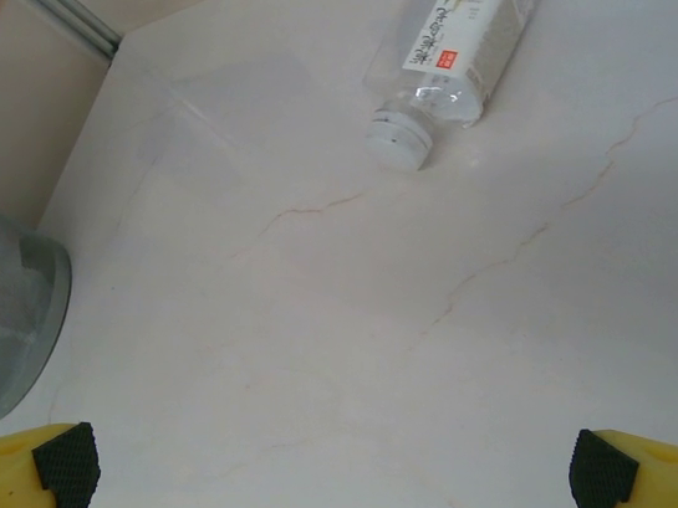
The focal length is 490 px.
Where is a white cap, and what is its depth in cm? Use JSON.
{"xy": [397, 139], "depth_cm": 27.9}
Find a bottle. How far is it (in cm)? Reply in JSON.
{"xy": [438, 65], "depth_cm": 27.2}
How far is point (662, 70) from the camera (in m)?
0.25
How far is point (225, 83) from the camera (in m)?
0.48
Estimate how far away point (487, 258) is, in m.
0.26
